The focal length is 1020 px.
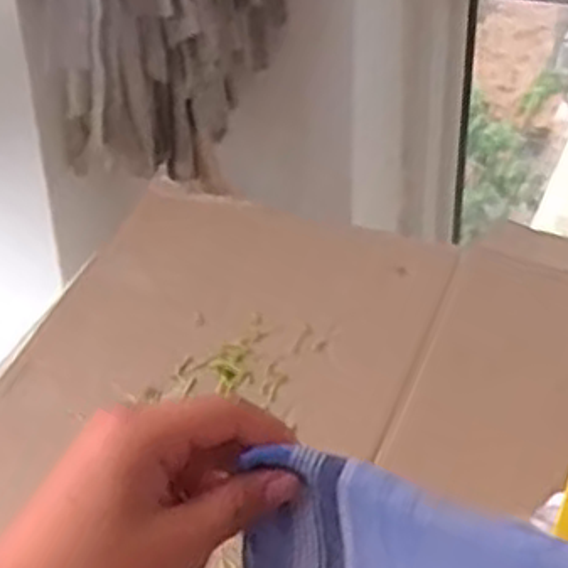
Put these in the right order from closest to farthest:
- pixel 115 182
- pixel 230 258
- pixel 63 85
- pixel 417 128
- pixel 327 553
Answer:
pixel 327 553
pixel 230 258
pixel 63 85
pixel 115 182
pixel 417 128

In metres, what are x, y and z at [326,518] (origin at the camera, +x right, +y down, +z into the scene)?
(0.014, 0.081, 0.366)

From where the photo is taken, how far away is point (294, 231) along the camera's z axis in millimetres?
752

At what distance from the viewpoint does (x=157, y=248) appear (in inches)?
29.94

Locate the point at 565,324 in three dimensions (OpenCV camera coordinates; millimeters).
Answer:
(175, 25, 654)

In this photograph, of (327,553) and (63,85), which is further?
(63,85)

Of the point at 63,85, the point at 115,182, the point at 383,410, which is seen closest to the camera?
the point at 383,410

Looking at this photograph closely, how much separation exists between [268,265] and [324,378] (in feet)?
0.351

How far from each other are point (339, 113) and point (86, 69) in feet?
1.008

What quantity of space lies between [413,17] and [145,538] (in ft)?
3.184

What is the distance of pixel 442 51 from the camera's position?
1.241 metres

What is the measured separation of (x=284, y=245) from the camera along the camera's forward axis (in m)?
0.742

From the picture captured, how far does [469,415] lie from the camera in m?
0.608

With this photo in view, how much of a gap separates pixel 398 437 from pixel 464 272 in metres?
0.140

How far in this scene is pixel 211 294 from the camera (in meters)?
0.718

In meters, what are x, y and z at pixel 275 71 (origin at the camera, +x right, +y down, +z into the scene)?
(-0.008, -0.217, 1.036)

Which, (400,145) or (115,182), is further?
(400,145)

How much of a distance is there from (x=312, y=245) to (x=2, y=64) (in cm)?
49.6

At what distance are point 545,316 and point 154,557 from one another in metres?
0.389

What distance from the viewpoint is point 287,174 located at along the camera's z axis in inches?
43.36

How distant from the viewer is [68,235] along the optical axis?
3.360ft

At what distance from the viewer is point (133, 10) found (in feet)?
2.848

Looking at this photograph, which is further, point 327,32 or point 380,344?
point 327,32
